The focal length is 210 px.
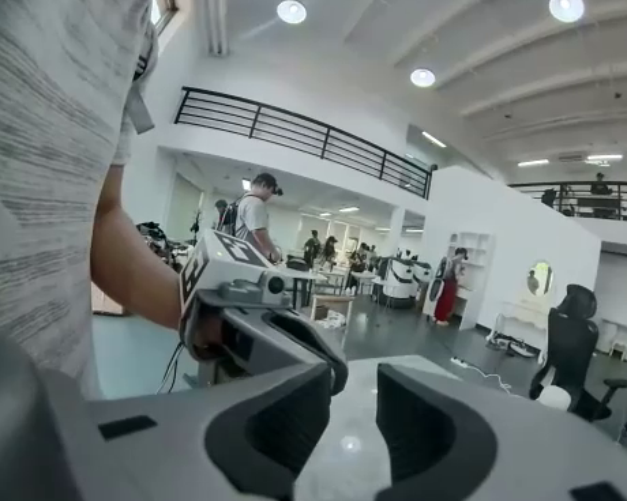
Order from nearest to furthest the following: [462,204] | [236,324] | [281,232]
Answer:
[236,324]
[462,204]
[281,232]

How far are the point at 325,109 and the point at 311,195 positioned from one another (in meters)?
2.008

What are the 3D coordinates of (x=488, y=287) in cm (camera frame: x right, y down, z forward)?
(318.6, 67.0, 286.7)

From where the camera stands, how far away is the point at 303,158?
153.67 inches

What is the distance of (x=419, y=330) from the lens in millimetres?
2873

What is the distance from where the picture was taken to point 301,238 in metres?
6.974

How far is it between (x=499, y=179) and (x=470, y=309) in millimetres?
5816

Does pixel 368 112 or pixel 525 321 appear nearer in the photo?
pixel 525 321

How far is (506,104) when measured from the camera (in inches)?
129.23

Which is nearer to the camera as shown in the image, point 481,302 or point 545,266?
point 545,266

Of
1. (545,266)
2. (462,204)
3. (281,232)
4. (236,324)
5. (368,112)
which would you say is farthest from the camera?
(281,232)

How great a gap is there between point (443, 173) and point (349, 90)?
2.993 meters

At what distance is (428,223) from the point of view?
4.501 meters

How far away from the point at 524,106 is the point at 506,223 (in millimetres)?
3847

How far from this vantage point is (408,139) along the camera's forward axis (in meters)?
4.861

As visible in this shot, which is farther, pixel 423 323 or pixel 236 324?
pixel 423 323

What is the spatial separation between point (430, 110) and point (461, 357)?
5999 mm

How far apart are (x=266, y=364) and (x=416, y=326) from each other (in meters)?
3.591

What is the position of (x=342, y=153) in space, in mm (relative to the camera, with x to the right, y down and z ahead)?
(569, -2106, 4195)

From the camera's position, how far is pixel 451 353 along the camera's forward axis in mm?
2093

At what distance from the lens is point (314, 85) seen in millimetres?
3867

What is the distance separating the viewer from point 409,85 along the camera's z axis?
422.4cm

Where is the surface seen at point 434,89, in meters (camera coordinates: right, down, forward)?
(3.036, -4.556, 4.207)
